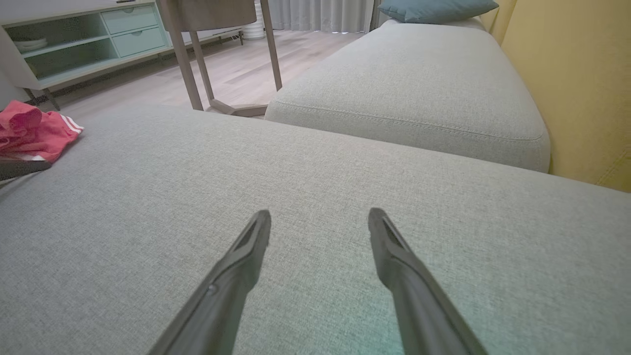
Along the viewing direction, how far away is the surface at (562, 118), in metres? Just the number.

0.410

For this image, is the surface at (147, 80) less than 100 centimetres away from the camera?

no

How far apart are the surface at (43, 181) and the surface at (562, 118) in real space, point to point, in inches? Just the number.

30.1

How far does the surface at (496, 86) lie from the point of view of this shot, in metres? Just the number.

0.491

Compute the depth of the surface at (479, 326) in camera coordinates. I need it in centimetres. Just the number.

12.4

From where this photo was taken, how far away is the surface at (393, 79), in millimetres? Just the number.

501

